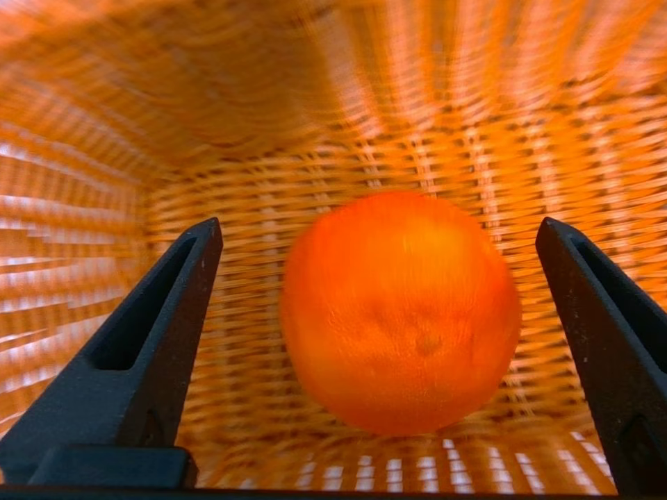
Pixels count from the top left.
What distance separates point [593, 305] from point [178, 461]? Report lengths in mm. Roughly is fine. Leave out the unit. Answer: 90
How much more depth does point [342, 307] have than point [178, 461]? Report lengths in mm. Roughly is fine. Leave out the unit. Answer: 63
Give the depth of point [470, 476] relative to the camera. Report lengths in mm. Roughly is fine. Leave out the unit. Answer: 157
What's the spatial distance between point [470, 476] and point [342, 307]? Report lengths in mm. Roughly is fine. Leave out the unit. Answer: 84
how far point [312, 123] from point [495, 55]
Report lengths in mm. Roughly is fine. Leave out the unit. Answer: 74
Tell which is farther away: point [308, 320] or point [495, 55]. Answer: point [495, 55]
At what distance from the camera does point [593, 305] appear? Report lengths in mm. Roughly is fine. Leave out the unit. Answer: 101
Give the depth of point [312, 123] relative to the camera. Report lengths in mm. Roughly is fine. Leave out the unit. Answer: 189
